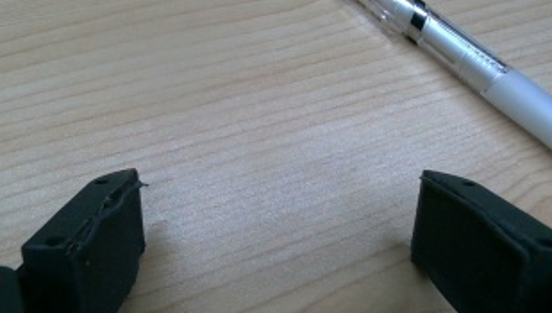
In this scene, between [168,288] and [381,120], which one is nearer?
[168,288]

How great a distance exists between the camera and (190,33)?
0.14 m

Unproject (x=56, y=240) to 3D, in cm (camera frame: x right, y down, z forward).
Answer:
(-3.6, 1.4, 6.0)

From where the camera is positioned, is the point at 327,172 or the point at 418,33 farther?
the point at 418,33

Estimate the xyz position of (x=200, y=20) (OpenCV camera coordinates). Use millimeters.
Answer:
(-29, -52, 148)

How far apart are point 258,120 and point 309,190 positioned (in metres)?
0.03

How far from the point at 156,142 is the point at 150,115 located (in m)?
0.01

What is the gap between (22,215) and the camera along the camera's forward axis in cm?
10.3

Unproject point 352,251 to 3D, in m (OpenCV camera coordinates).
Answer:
(0.021, 0.026, 0.107)

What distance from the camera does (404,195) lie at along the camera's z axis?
11.7 centimetres

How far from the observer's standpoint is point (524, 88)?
12.9cm

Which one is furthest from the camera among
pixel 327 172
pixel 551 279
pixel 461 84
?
pixel 461 84

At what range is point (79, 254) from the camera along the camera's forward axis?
0.196ft

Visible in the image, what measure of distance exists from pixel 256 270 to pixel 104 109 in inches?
2.83

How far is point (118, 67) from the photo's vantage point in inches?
5.25

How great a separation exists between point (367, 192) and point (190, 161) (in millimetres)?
53

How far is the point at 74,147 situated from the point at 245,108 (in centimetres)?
5.6

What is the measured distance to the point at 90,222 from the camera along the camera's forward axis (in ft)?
0.22

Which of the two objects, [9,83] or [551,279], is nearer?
[551,279]

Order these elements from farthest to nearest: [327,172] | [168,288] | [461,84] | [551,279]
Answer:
[461,84] > [327,172] > [168,288] > [551,279]

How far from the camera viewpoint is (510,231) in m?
0.07

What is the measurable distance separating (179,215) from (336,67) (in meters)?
0.08

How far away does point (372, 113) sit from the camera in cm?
13.1
